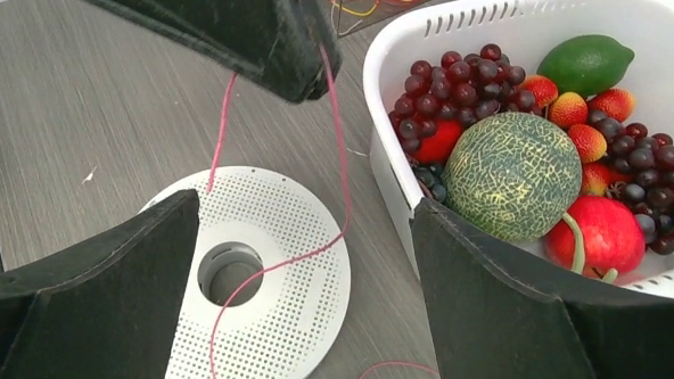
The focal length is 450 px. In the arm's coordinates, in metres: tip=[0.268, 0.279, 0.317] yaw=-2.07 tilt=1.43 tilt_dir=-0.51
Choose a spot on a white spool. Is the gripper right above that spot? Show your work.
White spool: pixel (288, 335)
Spot straight below the gripper: (293, 331)
Gap right in the picture ≈ -0.004 m
Gap up in the picture ≈ -0.002 m
Picture right, in the arm's axes = (cos(yaw), sin(yaw)) = (cos(-2.07), sin(-2.07)) = (-0.479, -0.878)
Picture up, in the arm's axes = (-sin(yaw), cos(yaw)) = (0.878, -0.479)
Move = gap right * picture right + gap up * picture up = -0.004 * (-0.479, -0.878) + (-0.002) * (0.878, -0.479) = (0.000, 0.004) m
New position = tip + move = (0.268, 0.279) + (0.000, 0.004) = (0.268, 0.283) m
Distance to move = sqrt(0.000^2 + 0.004^2) = 0.004 m
Lined up (within 0.02 m)? 0.004 < 0.02, so yes
